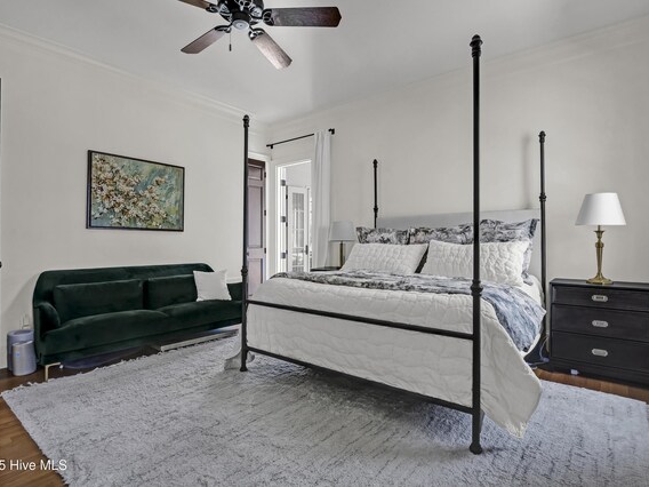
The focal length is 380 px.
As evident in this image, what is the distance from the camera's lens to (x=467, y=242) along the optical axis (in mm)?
3482

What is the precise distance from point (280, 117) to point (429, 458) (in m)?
4.96

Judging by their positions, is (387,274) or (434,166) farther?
(434,166)

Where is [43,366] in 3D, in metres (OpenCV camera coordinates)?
(-2.23, 0.98, 3.04)

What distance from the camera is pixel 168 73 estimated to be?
4207 millimetres

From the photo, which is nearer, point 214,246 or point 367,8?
point 367,8

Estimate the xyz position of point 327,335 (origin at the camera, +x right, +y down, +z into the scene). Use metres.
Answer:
(0.02, 0.61, 2.50)

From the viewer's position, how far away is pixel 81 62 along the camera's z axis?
3.80 meters

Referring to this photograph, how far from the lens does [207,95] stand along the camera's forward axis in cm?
484

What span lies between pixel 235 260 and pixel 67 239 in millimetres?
2129

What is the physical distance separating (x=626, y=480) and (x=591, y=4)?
3218 millimetres

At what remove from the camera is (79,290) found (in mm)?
3479

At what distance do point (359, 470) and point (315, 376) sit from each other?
1.19m

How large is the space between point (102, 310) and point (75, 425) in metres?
1.60

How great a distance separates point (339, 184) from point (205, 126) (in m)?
1.95

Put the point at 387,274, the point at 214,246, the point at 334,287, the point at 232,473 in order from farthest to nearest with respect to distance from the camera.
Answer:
the point at 214,246 > the point at 387,274 > the point at 334,287 > the point at 232,473

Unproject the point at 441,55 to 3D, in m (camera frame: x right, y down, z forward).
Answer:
(1.16, -1.86, 3.72)

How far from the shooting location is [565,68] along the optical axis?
3431mm

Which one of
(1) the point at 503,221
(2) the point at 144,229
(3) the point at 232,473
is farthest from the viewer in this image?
(2) the point at 144,229

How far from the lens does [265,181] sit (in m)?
6.11

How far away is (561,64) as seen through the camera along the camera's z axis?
136 inches

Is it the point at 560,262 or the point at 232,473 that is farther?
the point at 560,262

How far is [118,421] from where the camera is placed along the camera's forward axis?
88.1 inches
